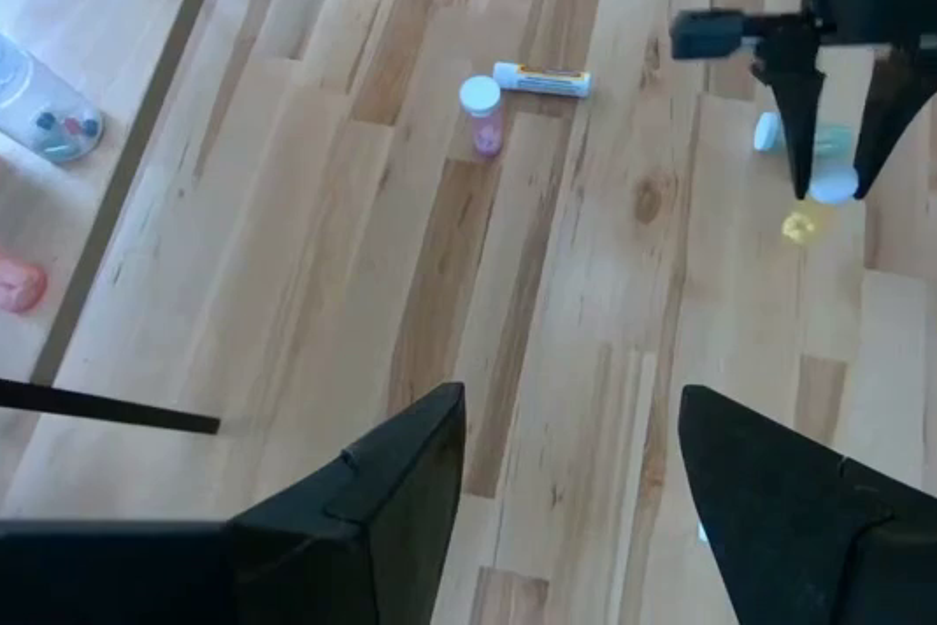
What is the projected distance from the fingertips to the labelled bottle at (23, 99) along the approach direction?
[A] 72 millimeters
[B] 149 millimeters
B
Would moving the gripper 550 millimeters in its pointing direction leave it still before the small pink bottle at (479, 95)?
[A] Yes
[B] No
B
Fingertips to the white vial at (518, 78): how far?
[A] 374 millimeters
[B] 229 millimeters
A
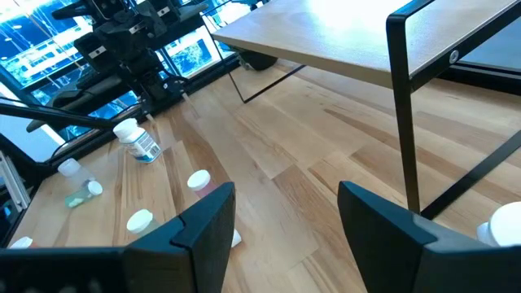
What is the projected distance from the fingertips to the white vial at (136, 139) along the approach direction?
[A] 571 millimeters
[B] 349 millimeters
B
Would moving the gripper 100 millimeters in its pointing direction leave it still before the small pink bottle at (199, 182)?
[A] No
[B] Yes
B
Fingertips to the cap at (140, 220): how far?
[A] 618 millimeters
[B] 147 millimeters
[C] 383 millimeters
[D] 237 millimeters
D
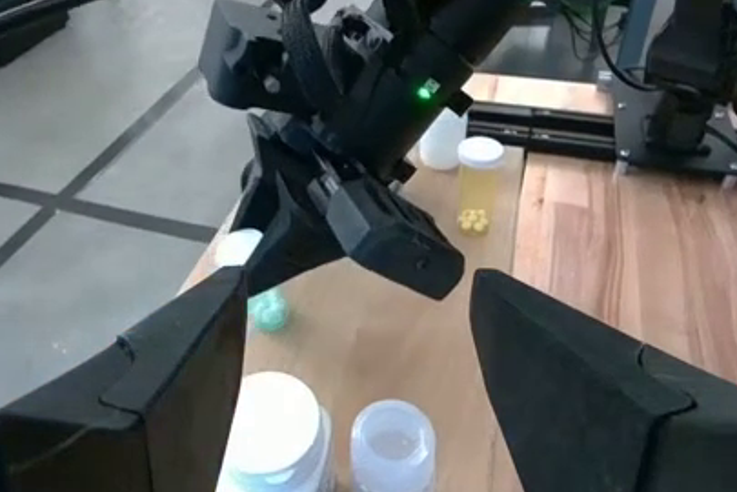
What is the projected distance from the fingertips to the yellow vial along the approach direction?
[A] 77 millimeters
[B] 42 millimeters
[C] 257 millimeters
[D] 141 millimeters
C
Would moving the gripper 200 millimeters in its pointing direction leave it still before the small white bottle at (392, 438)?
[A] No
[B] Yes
A
